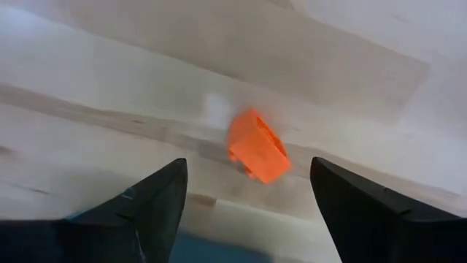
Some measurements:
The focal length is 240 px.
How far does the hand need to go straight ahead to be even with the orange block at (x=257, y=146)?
Around 1.9 cm
